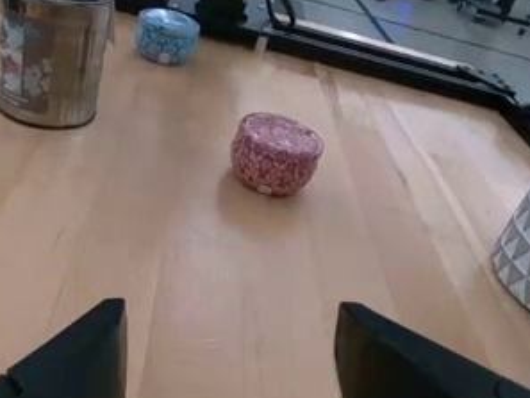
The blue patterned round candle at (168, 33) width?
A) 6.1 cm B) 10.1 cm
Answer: A) 6.1 cm
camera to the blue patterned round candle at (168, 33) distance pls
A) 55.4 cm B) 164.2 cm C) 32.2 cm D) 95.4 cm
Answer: A) 55.4 cm
